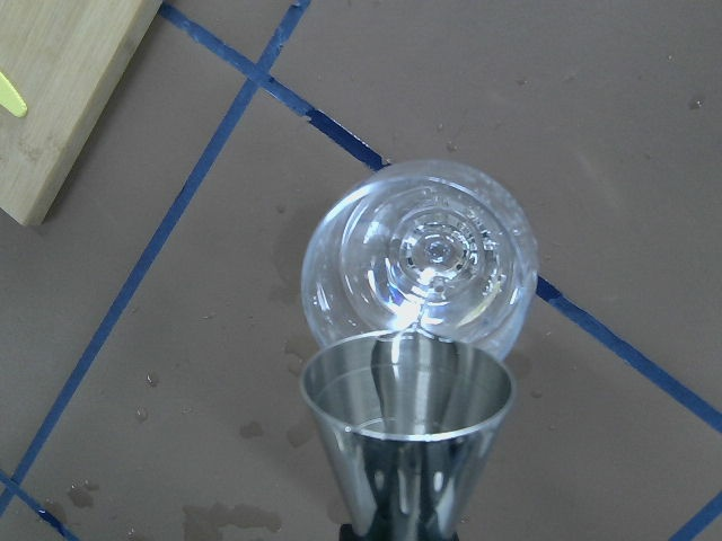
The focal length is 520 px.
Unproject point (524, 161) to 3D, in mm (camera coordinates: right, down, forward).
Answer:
(98, -68, 318)

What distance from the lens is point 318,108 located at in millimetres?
341

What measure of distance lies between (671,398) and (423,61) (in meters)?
0.26

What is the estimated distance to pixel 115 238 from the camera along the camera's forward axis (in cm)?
38.7

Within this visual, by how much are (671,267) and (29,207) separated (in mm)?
432

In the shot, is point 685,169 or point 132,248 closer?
point 685,169

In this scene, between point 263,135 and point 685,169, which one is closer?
point 685,169

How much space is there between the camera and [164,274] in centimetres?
38.3

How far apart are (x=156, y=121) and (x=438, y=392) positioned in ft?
0.92

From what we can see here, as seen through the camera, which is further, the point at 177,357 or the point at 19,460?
the point at 19,460

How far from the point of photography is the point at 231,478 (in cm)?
39.6

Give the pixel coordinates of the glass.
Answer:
[420, 262]

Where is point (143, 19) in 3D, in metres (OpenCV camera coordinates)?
(-0.145, -0.169, 0.349)

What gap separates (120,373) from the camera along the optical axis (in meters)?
0.40

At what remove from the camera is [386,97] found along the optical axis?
33.0cm

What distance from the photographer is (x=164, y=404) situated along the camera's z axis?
39.9cm

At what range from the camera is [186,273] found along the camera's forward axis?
0.38m

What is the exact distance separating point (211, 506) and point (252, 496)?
3.7 centimetres
